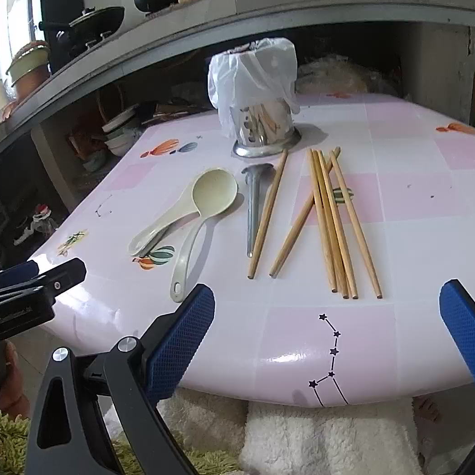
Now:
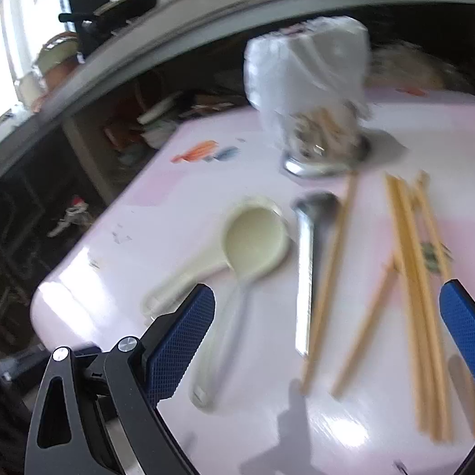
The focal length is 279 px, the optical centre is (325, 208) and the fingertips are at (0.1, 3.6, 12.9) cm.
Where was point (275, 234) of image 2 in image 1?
[230, 187]
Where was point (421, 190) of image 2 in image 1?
[334, 157]
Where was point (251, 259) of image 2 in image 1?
[213, 204]
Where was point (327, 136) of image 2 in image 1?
[266, 129]
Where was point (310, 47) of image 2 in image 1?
[254, 60]
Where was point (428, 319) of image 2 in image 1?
[336, 228]
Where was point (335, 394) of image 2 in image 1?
[273, 275]
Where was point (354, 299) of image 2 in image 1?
[285, 222]
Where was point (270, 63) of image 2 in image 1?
[226, 71]
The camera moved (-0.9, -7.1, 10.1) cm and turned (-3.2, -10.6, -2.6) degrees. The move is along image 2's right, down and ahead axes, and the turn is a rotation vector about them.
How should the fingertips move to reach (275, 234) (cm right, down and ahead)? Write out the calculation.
Match in image 1: (230, 187)
Lens distortion: small
With the camera's turn undone = (230, 187) rotated by (3.2, 10.6, 2.6) degrees = (286, 169)
Shift in y = 169 - 234 = -65 px
Pixels from centre = 169 - 208 = -39 px
Depth = (focal length * move down - pixels from centre * move ahead) / shift = (279 * (-7.1) - (-39) * 10.1) / (-65) = (-1980.9 - (-393.9)) / (-65) = -1587 / (-65) = 24.4 cm
Right of the camera = (x - centre x) * depth / focal length = (275 - 325) * 24.4 / 279 = -4.4 cm
Down from the camera = (y - centre y) * depth / focal length = (234 - 208) * 24.4 / 279 = 2.3 cm
From the fingertips = (right, down, depth) - fingertips = (-4.4, 2.3, 24.4) - (0.1, 3.6, 12.9) = (-4.5, -1.3, 11.5) cm
Between the fingers? no
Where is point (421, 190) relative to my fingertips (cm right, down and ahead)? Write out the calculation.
Match in image 1: (334, 157)
Lens distortion: small
With the camera's turn undone = (334, 157) rotated by (3.2, 10.6, 2.6) degrees = (390, 141)
Shift in y = 141 - 190 = -49 px
Pixels from centre = 141 - 208 = -67 px
Depth = (focal length * move down - pixels from centre * move ahead) / shift = (279 * (-7.1) - (-67) * 10.1) / (-49) = (-1980.9 - (-676.7)) / (-49) = -1304.2 / (-49) = 26.6 cm
Right of the camera: about 9.6 cm
Down from the camera: about -1.8 cm
From the fingertips = (right, down, depth) - fingertips = (9.6, -1.8, 26.6) - (0.1, 3.6, 12.9) = (9.5, -5.4, 13.7) cm
Between the fingers? no
